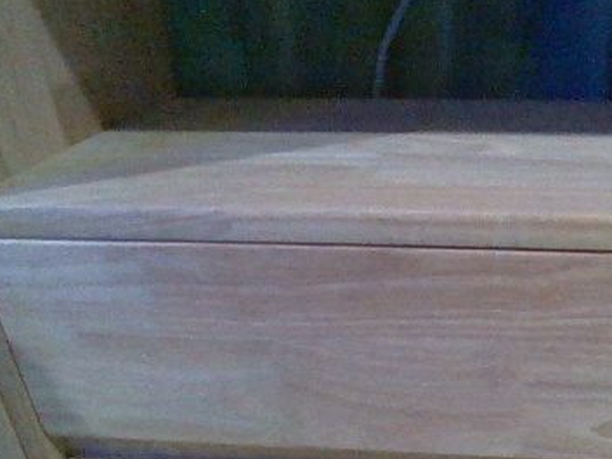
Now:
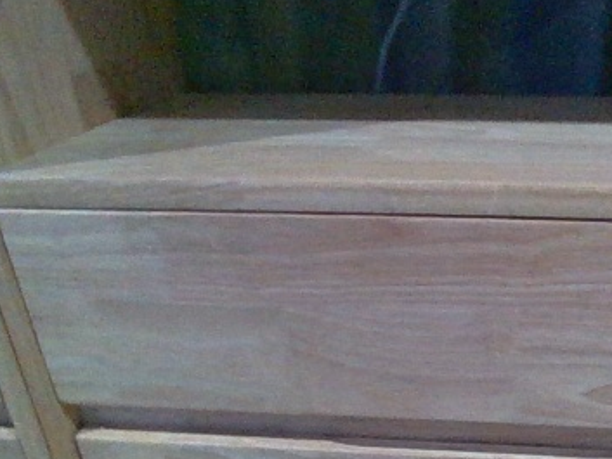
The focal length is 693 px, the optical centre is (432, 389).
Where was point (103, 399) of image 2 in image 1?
[90, 431]
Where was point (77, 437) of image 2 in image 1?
out of view
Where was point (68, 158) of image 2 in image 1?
[48, 182]
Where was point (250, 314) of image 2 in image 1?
[242, 347]
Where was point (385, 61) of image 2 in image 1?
[384, 61]
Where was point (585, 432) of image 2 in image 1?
out of view
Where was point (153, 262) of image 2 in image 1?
[138, 294]
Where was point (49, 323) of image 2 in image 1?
[31, 355]
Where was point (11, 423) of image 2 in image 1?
out of view
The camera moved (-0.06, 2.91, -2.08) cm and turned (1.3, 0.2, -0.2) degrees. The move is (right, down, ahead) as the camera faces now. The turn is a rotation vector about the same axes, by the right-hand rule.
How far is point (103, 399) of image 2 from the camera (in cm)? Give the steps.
Match in image 1: (90, 431)
Lens distortion: small
Corrected for the turn = (90, 431) rotated by (-1.3, -0.2, 0.2) degrees = (86, 446)
Disparity in y = 446 − 399 = 47 px
Pixels from centre = 446 − 389 = 57 px
Depth = (focal length × move down − pixels from centre × move ahead) ÷ disparity = (693 × 2.91 − 57 × (-2.08)) ÷ 47 = (2016.63 − (-118.56)) ÷ 47 = 2135.19 ÷ 47 = 45.4 cm
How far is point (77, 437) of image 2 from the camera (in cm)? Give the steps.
Match in image 1: out of view, so can't triangulate
Estimated depth ≈ 47.3 cm
